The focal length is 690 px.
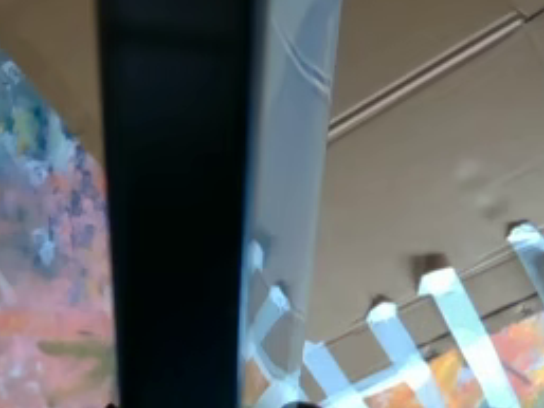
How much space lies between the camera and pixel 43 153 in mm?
1046

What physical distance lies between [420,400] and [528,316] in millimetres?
254

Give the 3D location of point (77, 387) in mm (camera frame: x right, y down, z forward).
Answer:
(-364, 346, 1284)

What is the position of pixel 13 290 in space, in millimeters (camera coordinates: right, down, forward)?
(-445, 150, 1183)

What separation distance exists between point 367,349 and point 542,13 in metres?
0.598

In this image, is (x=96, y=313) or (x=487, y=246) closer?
(x=487, y=246)

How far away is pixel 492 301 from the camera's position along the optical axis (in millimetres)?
1093

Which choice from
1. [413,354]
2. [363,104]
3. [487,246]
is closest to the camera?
[363,104]

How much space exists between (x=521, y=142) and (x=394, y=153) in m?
0.175

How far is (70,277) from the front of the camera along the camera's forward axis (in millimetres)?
1159

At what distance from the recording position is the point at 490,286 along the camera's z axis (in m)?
1.080

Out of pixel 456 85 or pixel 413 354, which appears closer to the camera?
pixel 456 85

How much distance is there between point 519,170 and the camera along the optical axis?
97.7 centimetres

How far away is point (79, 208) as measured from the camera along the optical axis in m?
1.087

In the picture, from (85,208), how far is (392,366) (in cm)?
57.8

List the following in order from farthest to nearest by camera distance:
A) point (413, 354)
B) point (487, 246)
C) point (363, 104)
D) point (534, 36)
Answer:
point (413, 354)
point (487, 246)
point (363, 104)
point (534, 36)

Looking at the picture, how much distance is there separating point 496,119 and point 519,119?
0.102 ft

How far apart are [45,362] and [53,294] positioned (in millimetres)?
160

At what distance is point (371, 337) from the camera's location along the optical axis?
1150mm

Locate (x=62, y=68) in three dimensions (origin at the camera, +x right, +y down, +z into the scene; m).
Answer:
(-0.292, -0.188, 0.960)

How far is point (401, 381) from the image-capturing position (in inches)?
47.01

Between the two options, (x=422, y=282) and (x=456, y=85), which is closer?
(x=456, y=85)

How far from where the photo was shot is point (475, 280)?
1.078 m
